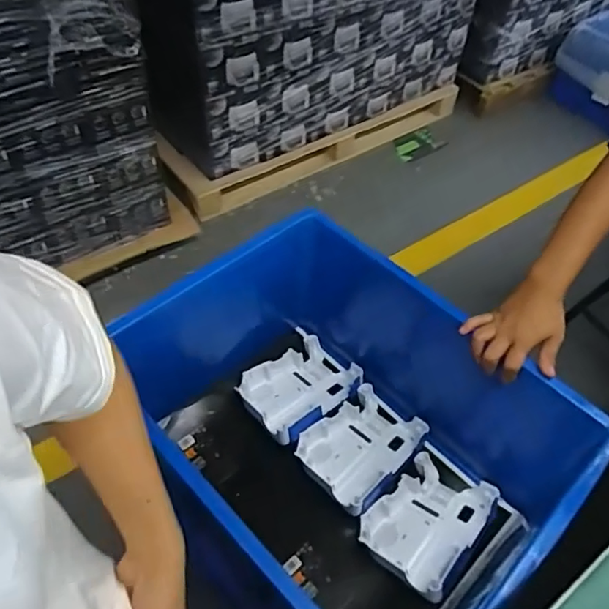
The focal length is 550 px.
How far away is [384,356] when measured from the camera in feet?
3.44

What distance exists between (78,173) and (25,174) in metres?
0.12

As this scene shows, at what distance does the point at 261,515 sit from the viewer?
88.5 cm

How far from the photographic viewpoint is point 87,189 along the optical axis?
1307 mm

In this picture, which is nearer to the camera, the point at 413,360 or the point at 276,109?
the point at 413,360

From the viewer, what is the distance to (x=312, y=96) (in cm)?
175.6

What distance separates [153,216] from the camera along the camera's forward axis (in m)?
1.51

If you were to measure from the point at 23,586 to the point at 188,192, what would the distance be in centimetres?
147.4

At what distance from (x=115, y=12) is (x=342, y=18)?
80.8 cm

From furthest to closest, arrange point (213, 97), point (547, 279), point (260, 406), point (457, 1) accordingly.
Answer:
point (457, 1) → point (213, 97) → point (260, 406) → point (547, 279)

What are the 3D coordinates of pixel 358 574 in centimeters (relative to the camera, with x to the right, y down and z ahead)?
(8.1, 40.7, 83.4)

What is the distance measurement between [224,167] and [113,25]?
0.68 m

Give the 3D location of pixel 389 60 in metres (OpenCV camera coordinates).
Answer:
(0.290, -0.830, 1.881)

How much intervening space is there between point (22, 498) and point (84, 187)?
1.17 m

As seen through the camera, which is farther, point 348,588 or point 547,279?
point 348,588

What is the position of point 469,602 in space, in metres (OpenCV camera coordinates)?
(0.230, 0.415, 0.771)

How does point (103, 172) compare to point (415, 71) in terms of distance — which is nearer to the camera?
point (103, 172)

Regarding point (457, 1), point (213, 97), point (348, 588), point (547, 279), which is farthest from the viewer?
point (457, 1)

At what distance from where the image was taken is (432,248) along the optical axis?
179.0 cm

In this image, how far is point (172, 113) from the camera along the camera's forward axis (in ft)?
4.81

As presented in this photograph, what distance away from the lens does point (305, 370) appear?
1027 mm

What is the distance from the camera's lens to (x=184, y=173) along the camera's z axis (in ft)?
5.24
